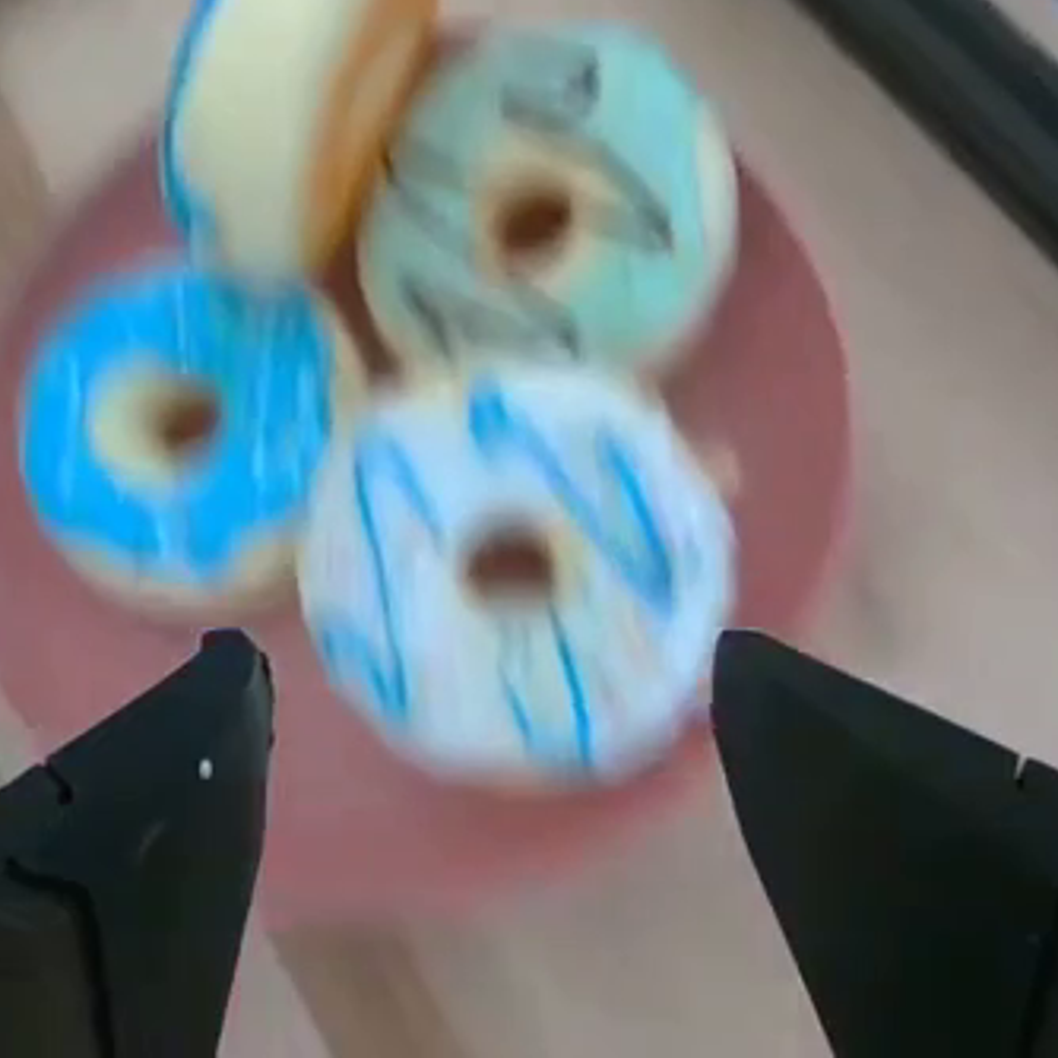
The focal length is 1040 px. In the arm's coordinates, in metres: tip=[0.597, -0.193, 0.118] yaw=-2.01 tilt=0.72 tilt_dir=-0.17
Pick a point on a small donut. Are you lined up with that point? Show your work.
Small donut: pixel (312, 23)
Going straight down, the gripper lands at: (549, 730)
Error right in the picture ~ -0.035 m
Error up in the picture ~ 0.123 m
Picture right, in the arm's axes = (cos(yaw), sin(yaw)) = (cos(-2.01), sin(-2.01)) = (-0.425, -0.905)
Picture up, in the arm's axes = (-sin(yaw), cos(yaw)) = (0.905, -0.425)
Move = error right * picture right + error up * picture up = -0.035 * (-0.425, -0.905) + 0.123 * (0.905, -0.425) = (0.126, -0.021) m
Target = tip + move = (0.597, -0.193) + (0.126, -0.021) = (0.723, -0.214) m
Distance to move = sqrt(0.126**2 + (-0.021)**2) = 0.128 m
Lined up (within 0.02 m)? 0.128 >= 0.02, so no
